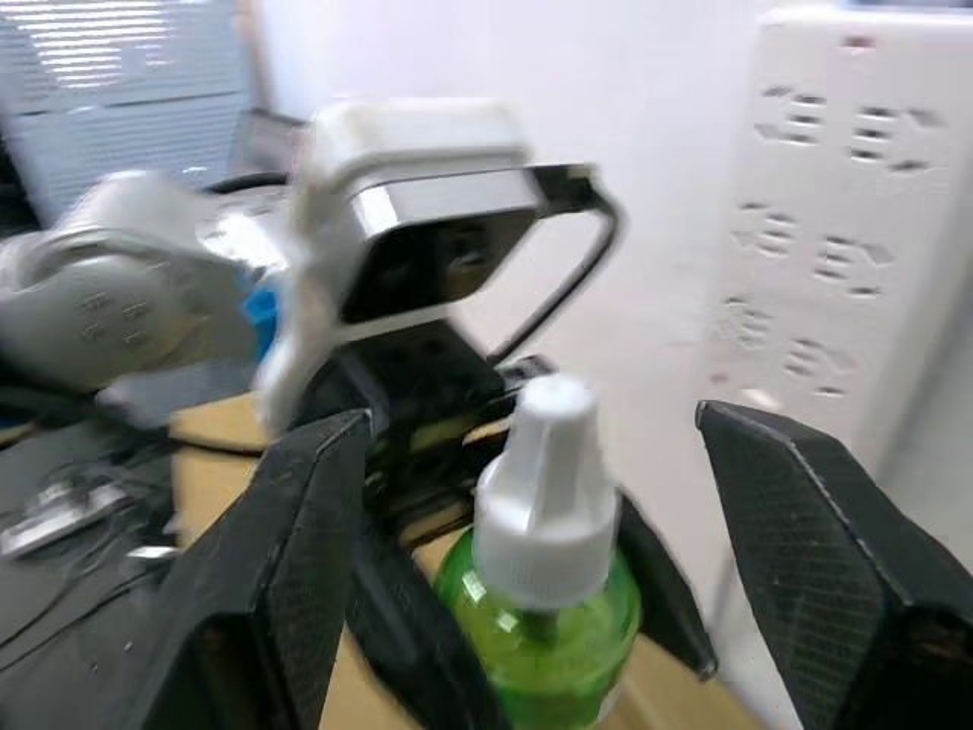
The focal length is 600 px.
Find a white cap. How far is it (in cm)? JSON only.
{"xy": [545, 493], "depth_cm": 11.0}
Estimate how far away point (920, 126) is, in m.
0.198
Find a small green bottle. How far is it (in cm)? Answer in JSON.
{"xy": [538, 586], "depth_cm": 11.6}
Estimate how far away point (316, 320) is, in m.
0.149
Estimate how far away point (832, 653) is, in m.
0.066
